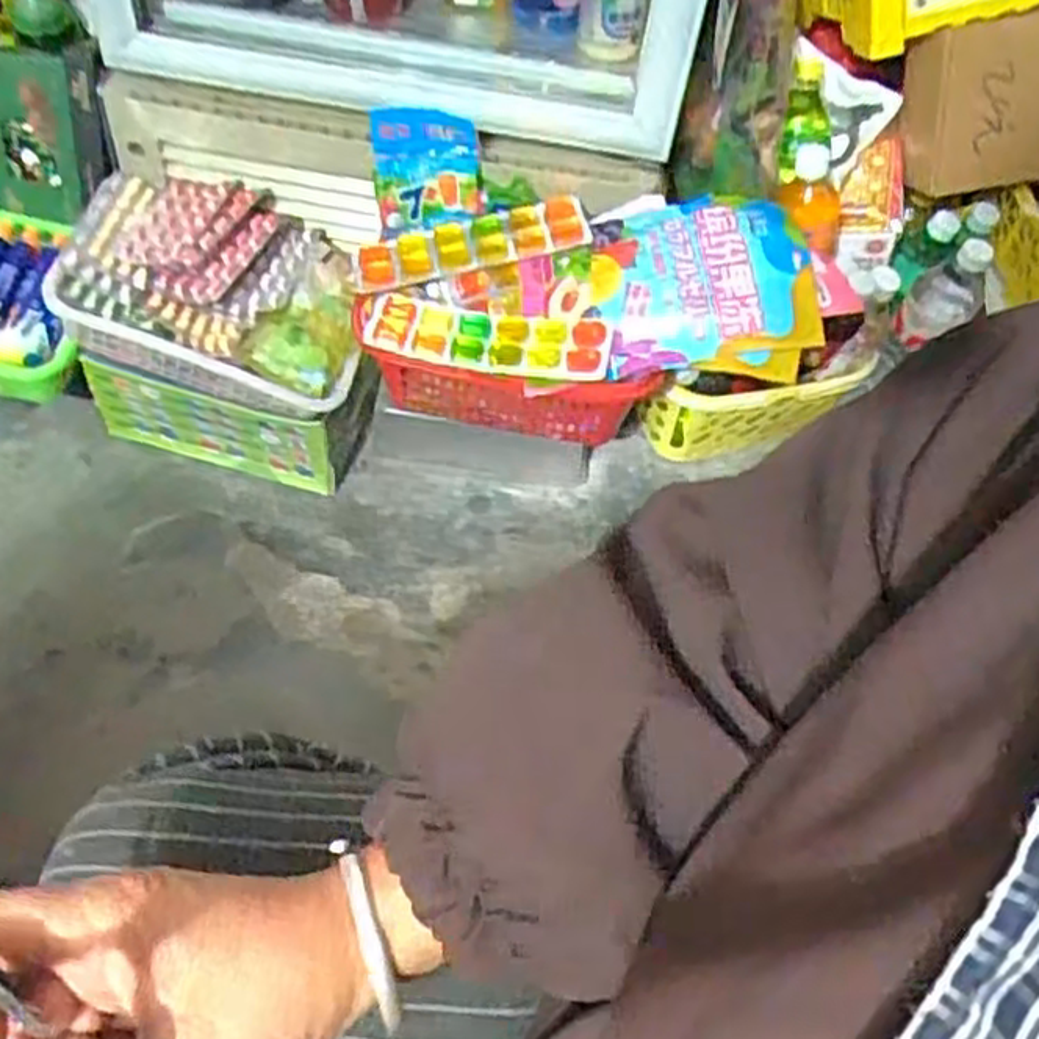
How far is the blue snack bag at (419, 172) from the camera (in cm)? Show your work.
Edge pixels: (396, 107), (396, 237)
True size ≈ 11.6 cm
Apparent size = 237 - 107 = 130 px
Focal length ≈ 1040 px
Distance from the camera = focal length × true size / apparent size = 1040 × 11.6 / 130 = 92.8 cm
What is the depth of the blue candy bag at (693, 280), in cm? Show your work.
Edge pixels: (601, 306), (818, 306)
True size ≈ 18.5 cm
Apparent size = 818 - 601 = 217 px
Distance from the camera = focal length × true size / apparent size = 1040 × 18.5 / 217 = 88.7 cm
